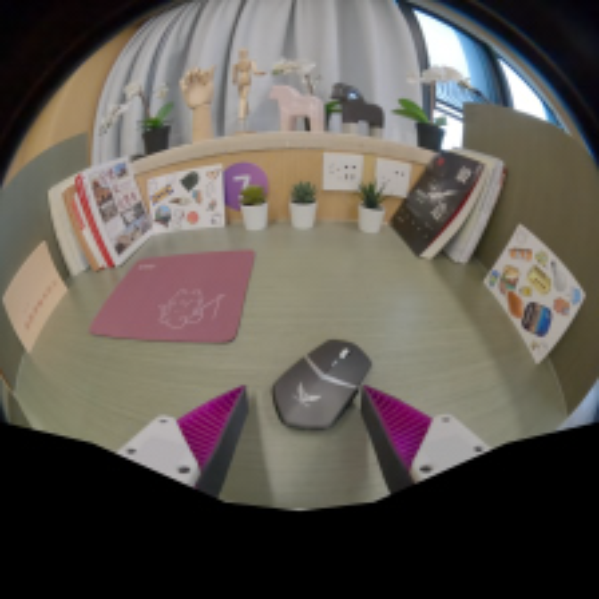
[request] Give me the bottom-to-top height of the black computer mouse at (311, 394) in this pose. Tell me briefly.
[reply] It stands 0.035 metres high.
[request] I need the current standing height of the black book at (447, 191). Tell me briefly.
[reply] It's 0.205 metres tall.
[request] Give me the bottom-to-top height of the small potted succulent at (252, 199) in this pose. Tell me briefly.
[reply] It's 0.090 metres tall.
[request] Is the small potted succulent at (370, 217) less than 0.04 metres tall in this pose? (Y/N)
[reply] N
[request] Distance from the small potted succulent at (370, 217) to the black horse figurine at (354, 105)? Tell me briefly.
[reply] It comes to 0.304 metres.
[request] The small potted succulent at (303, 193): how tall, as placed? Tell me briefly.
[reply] It stands 0.093 metres high.
